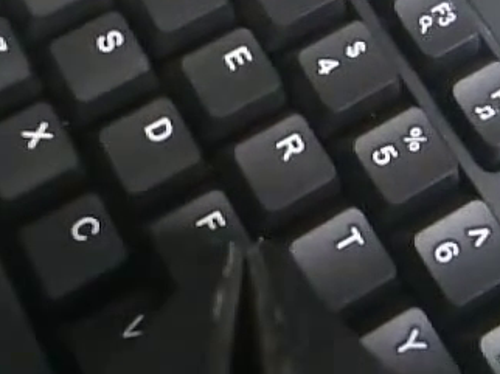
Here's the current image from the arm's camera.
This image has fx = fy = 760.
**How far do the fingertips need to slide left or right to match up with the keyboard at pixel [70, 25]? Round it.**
3 centimeters left.

